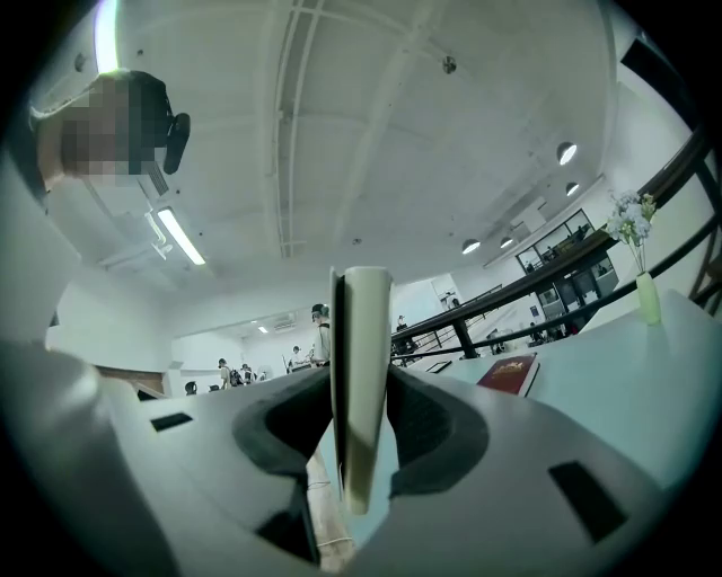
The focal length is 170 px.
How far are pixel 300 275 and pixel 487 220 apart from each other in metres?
5.832

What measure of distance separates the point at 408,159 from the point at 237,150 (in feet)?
8.476

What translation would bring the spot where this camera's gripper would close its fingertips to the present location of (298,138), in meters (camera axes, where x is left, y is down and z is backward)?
(0.782, -1.963, -1.600)

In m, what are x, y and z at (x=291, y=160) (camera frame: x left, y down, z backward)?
(0.853, -1.578, -1.764)

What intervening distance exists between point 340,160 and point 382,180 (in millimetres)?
896

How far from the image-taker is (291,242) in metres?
3.060

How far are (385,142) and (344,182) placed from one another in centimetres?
90.5

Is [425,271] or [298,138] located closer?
[298,138]

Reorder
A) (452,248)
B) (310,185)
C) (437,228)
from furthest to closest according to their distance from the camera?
(452,248) > (437,228) > (310,185)

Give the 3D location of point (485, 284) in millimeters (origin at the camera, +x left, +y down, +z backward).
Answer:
(-4338, -61, -5095)

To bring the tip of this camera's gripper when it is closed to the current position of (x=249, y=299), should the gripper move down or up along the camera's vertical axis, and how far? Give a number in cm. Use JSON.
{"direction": "down", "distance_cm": 20.7}

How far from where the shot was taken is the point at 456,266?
4912 mm

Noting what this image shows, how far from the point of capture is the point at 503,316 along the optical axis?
4551 mm

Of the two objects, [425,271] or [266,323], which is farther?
[266,323]

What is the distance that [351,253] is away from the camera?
3991 millimetres

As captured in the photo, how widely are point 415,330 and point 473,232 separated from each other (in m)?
5.343

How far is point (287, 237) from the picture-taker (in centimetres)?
309.4

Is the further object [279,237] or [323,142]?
[279,237]

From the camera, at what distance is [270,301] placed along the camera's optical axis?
319.8cm

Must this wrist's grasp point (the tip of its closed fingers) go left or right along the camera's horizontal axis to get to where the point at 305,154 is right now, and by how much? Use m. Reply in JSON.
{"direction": "left", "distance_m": 0.748}

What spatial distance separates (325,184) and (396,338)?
2525 mm

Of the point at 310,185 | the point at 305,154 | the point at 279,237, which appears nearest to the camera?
the point at 305,154

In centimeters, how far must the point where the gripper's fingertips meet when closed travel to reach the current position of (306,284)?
359.4

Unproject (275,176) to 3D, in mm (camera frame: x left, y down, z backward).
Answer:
(1099, -1443, -1871)

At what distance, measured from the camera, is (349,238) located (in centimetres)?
385.6

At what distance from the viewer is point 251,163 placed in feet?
5.453

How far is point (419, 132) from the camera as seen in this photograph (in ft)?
6.698
